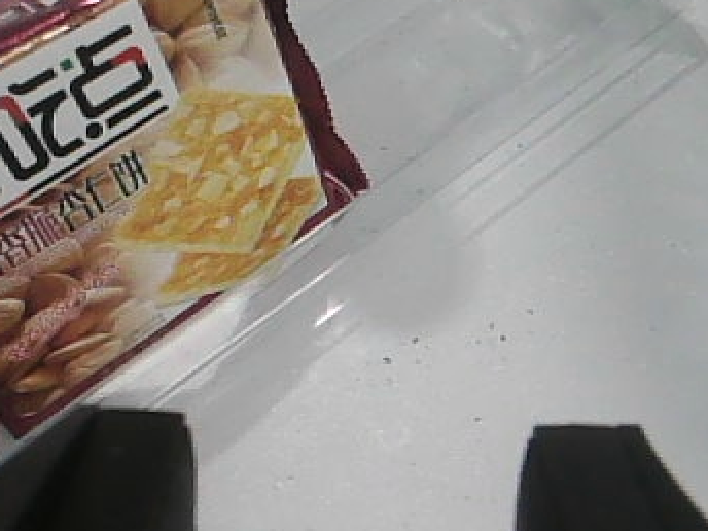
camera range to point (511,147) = 15.4 in
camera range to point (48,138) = 10.4 in
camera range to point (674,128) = 15.5 in
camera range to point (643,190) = 14.9 in
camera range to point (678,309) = 13.9 in
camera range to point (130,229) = 11.7 in
